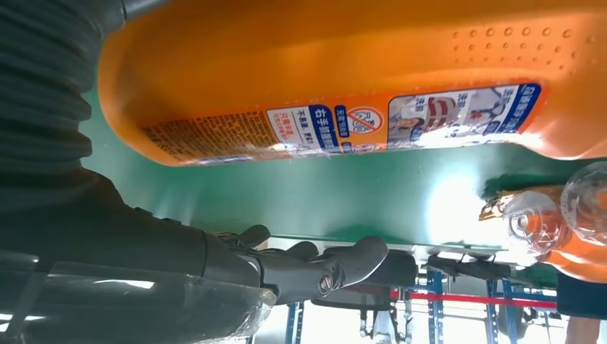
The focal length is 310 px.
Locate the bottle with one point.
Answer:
[373,79]

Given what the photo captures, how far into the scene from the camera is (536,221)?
318 mm

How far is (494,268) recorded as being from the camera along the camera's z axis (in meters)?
0.857
